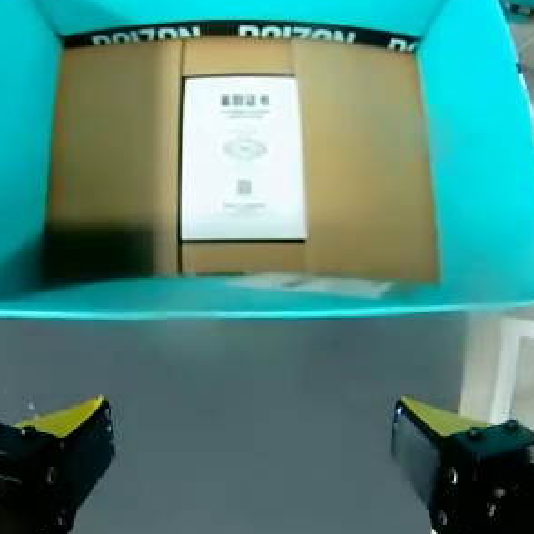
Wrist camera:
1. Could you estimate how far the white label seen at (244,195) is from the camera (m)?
approx. 0.346 m
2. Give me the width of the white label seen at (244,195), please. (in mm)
approx. 112 mm
